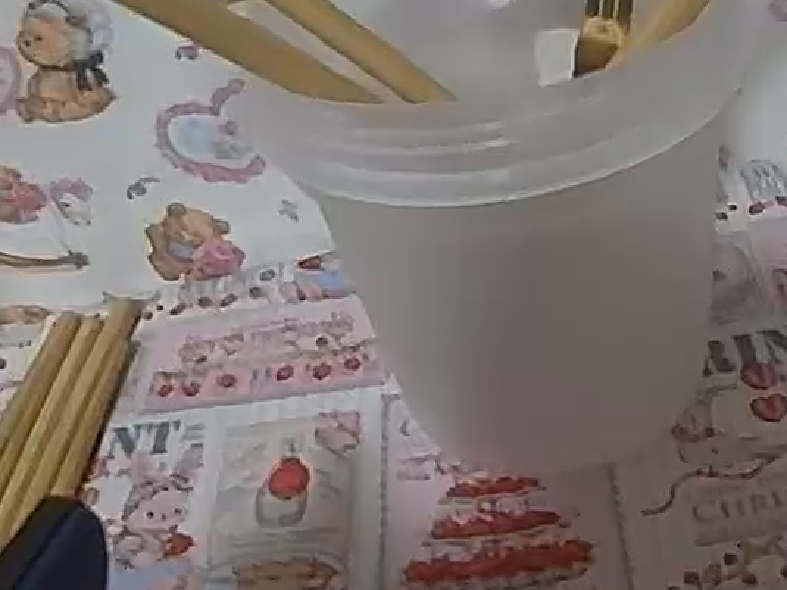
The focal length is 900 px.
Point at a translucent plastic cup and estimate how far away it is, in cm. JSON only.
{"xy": [518, 236], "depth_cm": 14.1}
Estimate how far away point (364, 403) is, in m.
0.23
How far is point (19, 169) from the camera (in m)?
0.24
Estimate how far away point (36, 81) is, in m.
0.22
